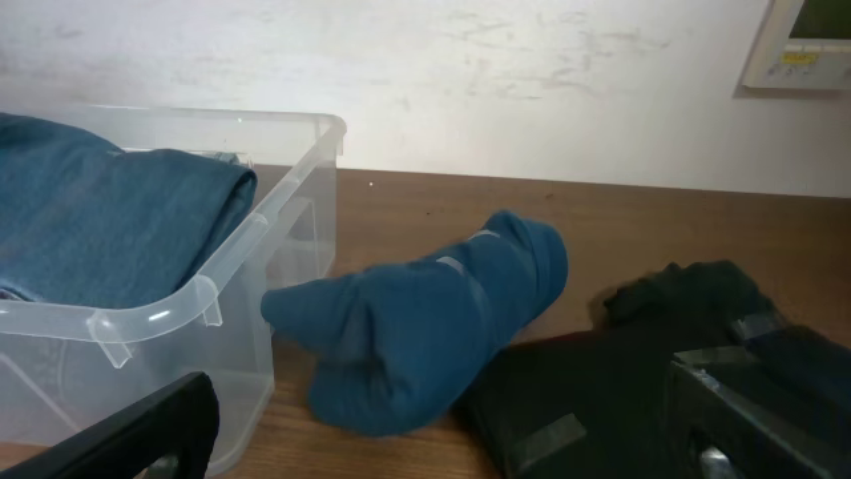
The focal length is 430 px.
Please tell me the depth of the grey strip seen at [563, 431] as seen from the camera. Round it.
~8 inches

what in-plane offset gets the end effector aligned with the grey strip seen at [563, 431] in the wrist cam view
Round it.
3 inches to the right, 4 inches down

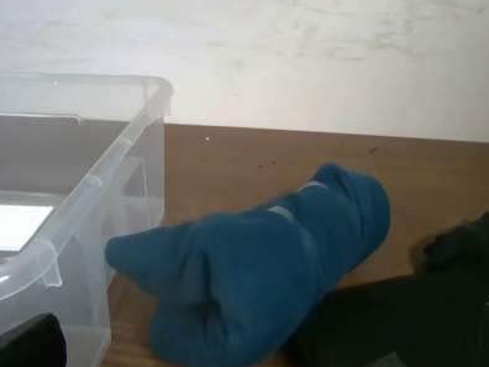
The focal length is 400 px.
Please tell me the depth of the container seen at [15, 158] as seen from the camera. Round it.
~17 inches

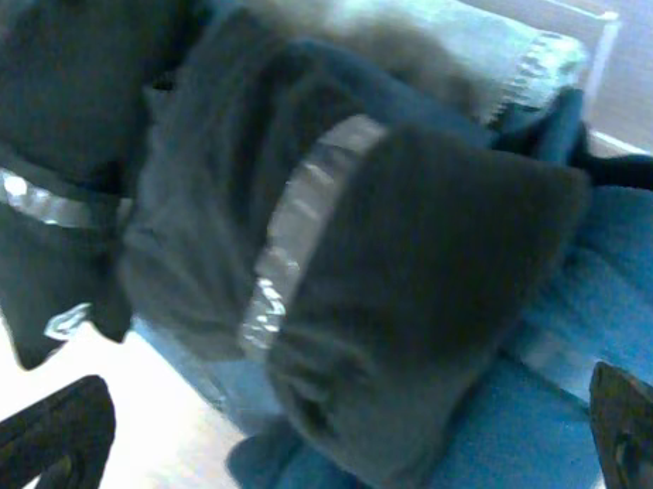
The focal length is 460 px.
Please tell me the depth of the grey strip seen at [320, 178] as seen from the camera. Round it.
~6 inches

